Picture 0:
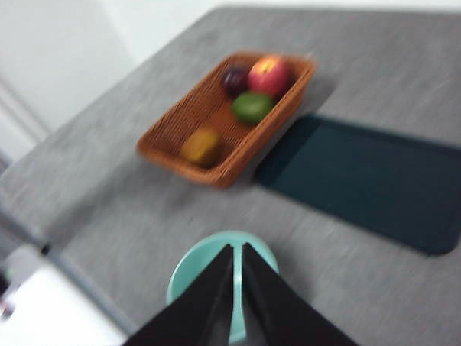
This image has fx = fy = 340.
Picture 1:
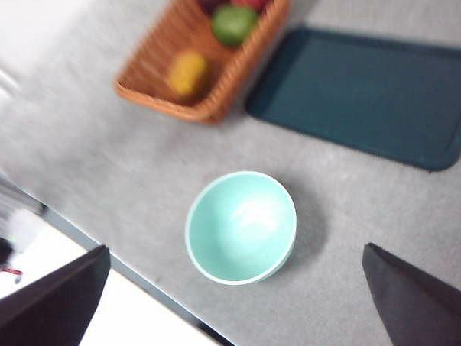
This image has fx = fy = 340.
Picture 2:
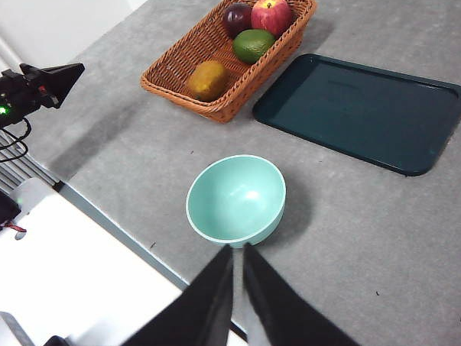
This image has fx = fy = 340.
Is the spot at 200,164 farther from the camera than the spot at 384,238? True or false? true
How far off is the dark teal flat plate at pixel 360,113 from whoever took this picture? ~19.0 inches
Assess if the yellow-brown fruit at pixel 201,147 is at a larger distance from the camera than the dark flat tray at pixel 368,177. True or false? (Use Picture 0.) true
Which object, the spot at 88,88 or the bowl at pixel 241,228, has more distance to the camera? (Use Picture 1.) the spot at 88,88
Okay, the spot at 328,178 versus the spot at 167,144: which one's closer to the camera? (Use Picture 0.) the spot at 328,178
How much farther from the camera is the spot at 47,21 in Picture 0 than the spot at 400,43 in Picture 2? 29.1 inches
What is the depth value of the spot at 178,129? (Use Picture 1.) ~20.3 inches
